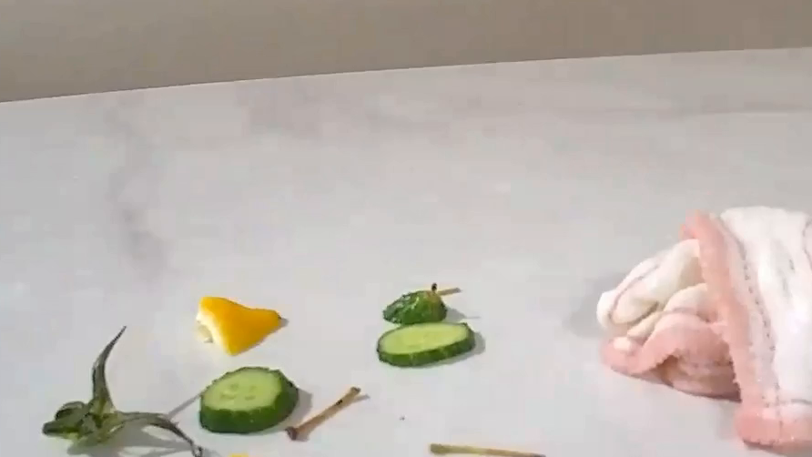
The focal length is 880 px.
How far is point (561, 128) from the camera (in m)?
0.530
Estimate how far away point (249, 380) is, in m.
0.238
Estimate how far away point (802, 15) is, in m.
1.073
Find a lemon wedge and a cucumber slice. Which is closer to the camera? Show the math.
Lemon wedge: at (236, 327), depth ≈ 27.7 cm
Cucumber slice: at (244, 401), depth ≈ 22.8 cm
Depths: 22.8 < 27.7
Closer to the camera: cucumber slice
